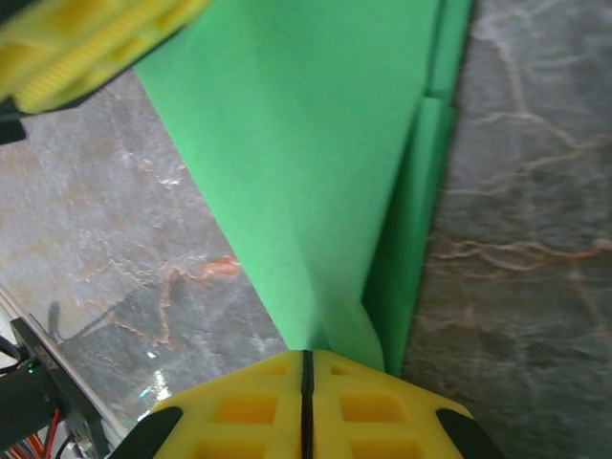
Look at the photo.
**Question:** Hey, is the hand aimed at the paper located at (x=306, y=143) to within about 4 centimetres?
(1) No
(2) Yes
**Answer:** (1)

